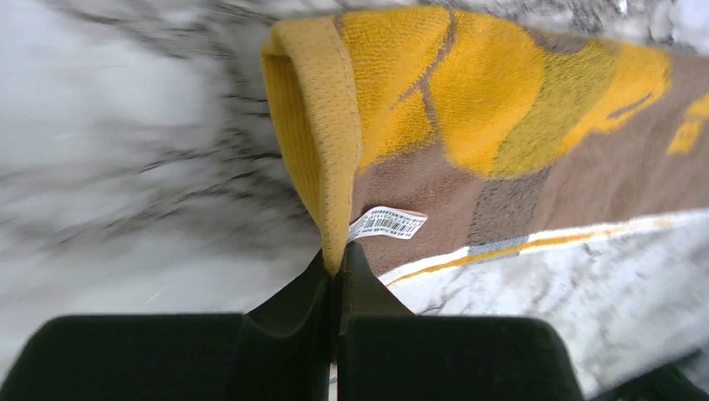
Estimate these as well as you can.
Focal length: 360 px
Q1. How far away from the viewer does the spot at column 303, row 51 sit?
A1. Roughly 4.2 in.

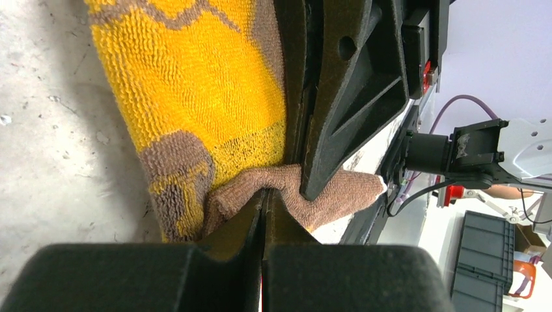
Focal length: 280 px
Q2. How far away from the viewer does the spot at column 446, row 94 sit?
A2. Roughly 26.5 in.

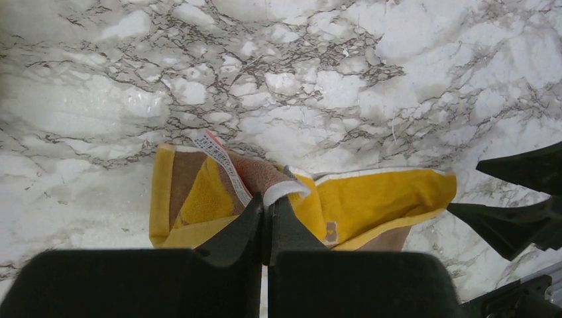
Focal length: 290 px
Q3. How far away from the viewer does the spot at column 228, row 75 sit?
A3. Roughly 10.8 in.

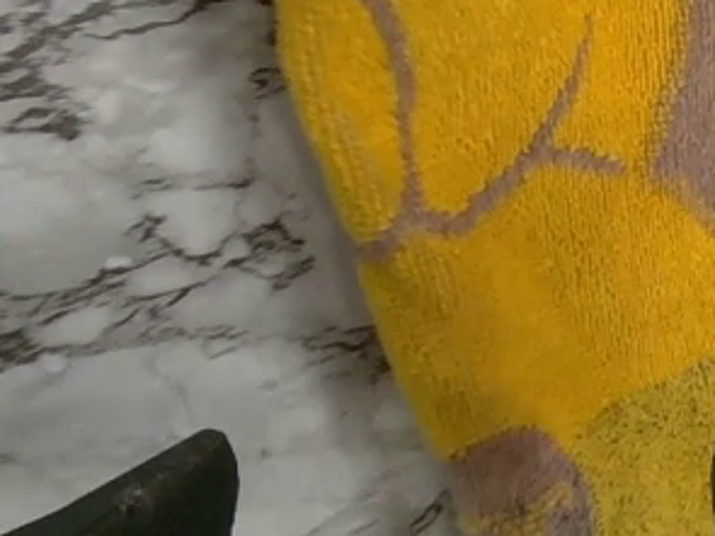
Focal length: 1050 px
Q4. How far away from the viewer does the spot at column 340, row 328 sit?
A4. Roughly 7.2 in.

